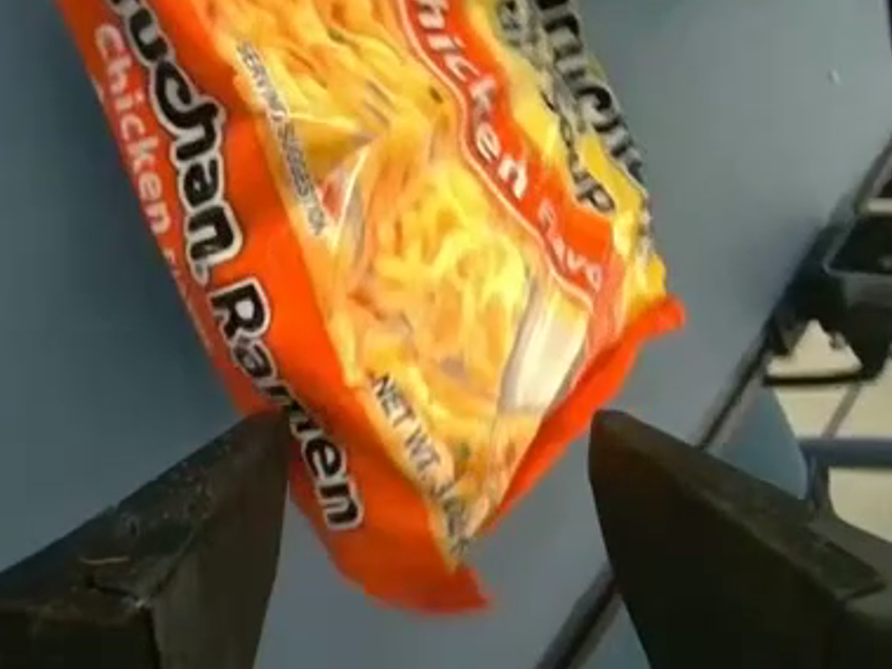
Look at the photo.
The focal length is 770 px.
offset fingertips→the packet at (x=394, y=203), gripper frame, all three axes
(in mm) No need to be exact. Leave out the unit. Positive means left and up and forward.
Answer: +7, +33, +6
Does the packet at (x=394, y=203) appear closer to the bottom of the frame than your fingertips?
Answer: no
